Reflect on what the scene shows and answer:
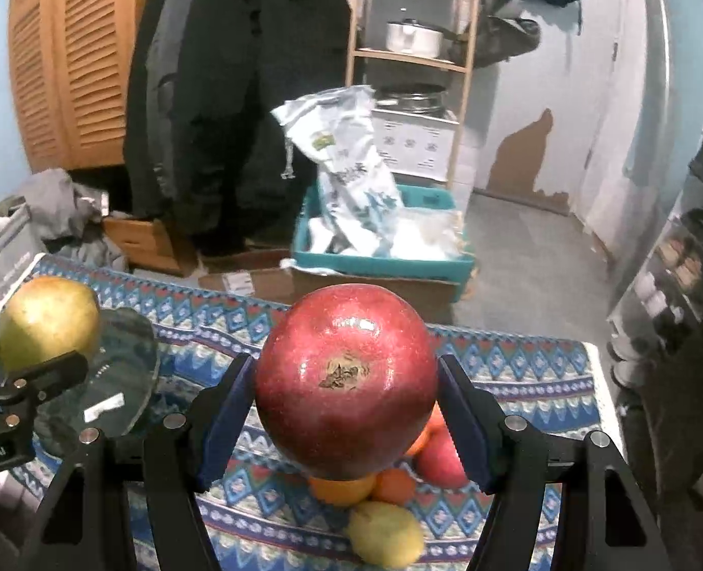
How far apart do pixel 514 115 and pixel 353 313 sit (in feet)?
5.42

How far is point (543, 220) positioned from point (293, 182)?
4.728ft

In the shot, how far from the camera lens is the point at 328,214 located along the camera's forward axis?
2.042 feet

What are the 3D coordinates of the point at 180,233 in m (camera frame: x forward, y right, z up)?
(0.877, -0.537, 0.160)

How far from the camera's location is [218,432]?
7.2 cm

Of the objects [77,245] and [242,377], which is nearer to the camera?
[242,377]

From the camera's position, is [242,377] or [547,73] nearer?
[242,377]

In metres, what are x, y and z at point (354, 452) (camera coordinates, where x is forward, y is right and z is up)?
(0.088, 0.001, -0.052)

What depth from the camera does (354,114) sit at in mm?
583

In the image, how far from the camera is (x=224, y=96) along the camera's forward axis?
0.48 meters

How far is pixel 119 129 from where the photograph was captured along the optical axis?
1.964 feet

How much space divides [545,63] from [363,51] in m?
1.12

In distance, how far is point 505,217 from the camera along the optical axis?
1446mm

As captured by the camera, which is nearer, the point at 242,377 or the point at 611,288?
the point at 242,377

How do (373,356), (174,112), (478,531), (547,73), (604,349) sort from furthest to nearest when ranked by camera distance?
(547,73), (604,349), (174,112), (478,531), (373,356)

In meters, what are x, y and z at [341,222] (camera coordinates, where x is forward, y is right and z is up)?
(0.616, -0.020, 0.125)

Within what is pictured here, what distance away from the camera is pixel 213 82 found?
46.0 cm

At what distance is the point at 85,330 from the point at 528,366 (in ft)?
1.56

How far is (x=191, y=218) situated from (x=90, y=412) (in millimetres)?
459

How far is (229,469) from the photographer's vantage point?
0.901 ft

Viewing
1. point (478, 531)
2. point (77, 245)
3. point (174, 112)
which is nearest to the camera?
point (478, 531)

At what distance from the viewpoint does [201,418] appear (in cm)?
7.2

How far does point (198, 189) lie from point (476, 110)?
2.960ft
